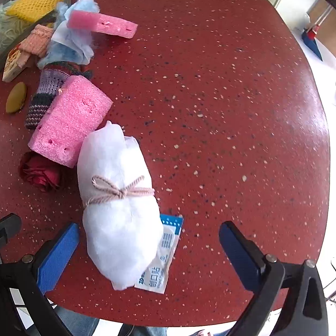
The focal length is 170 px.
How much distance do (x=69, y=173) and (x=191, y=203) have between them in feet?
0.42

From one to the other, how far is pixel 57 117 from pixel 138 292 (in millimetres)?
195

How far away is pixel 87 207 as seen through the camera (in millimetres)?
94

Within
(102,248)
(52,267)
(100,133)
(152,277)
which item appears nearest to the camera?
(52,267)

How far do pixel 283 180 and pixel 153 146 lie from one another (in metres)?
0.14

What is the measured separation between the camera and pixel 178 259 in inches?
5.91

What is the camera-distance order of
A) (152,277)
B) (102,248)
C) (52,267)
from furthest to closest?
(152,277) → (102,248) → (52,267)

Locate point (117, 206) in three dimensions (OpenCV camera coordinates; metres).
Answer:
(-0.030, 0.023, 0.095)

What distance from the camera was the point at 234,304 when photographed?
14.7 cm

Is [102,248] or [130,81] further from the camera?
[130,81]

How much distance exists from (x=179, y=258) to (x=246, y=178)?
10.3 centimetres

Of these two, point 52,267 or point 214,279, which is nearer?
point 52,267

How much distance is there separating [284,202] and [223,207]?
0.253 ft

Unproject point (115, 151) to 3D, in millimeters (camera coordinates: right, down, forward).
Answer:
(-35, -11, 105)

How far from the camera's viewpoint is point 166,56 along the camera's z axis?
15.4 centimetres

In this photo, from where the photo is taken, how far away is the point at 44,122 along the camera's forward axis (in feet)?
0.30

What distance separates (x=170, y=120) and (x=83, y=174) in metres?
0.09

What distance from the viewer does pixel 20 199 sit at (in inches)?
6.12

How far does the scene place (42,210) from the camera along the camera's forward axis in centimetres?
15.4

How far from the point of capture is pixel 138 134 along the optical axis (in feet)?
0.50

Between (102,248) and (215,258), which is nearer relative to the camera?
(102,248)

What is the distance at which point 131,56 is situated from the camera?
155 millimetres

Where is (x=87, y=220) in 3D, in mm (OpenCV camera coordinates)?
(-50, 33, 92)
